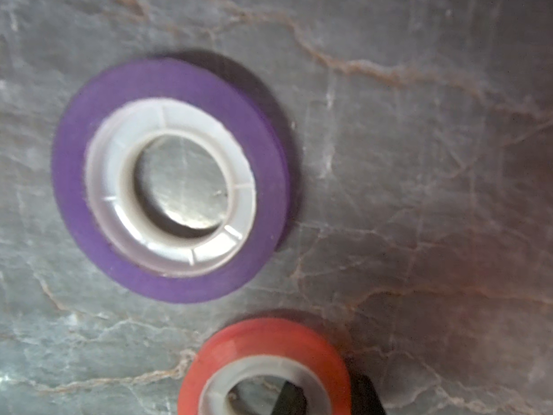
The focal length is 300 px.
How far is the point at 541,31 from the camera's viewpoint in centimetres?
6.3

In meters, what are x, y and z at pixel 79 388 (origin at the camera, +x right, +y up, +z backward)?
(-0.061, -0.054, -0.105)

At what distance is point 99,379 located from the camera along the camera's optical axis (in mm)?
103

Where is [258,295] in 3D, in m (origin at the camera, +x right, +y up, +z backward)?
(-0.005, -0.024, -0.089)

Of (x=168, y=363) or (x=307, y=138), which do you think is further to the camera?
(x=168, y=363)

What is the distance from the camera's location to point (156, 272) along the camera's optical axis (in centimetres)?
8.3

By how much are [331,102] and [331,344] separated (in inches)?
2.57

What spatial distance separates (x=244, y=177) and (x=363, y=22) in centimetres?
4.3

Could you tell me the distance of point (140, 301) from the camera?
94 millimetres

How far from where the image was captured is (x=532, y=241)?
74 millimetres

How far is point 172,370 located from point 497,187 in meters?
0.108

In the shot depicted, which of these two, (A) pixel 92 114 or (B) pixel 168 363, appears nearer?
(A) pixel 92 114

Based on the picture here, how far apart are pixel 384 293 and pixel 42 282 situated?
3.84 inches

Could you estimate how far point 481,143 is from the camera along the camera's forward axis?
71 millimetres

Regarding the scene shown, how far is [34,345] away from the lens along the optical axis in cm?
10.3

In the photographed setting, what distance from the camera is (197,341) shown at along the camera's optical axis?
0.095 m

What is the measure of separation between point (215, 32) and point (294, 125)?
0.085 ft

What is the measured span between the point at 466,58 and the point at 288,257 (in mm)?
65

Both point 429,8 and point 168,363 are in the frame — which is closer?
point 429,8

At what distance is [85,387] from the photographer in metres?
0.105

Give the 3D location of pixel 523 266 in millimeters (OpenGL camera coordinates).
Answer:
(71, -16, -76)
